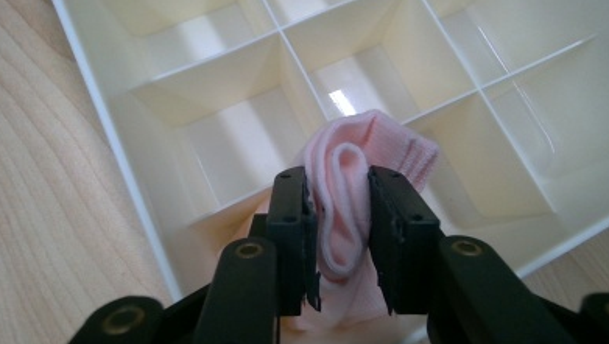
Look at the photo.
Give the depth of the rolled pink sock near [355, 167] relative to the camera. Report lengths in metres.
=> around 0.103 metres
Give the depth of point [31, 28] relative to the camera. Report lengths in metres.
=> around 0.184 metres
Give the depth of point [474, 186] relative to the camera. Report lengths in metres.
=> around 0.168 metres
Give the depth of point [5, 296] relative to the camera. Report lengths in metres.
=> around 0.157 metres
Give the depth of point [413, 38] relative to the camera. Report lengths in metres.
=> around 0.161 metres
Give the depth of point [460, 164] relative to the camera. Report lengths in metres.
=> around 0.171 metres
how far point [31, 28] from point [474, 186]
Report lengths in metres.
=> around 0.249 metres
